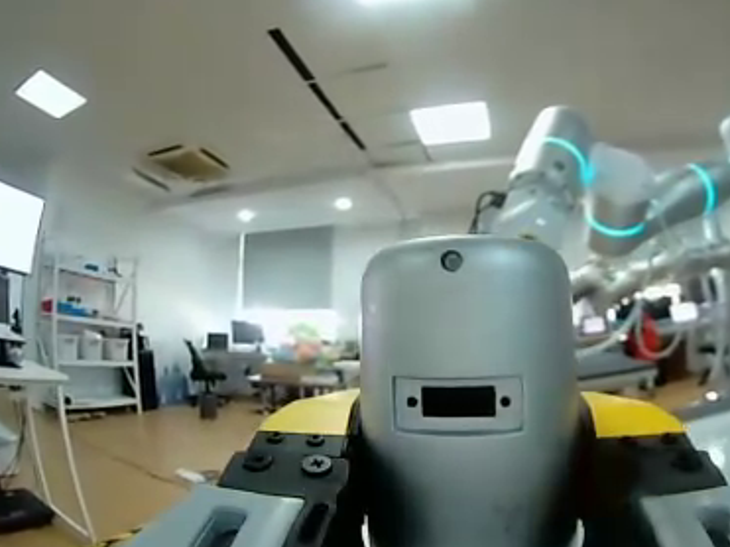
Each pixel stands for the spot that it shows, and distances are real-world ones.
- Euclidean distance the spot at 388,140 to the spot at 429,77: 99 cm.
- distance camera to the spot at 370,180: 428 cm.
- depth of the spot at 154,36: 211 cm.
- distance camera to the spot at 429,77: 265 cm.
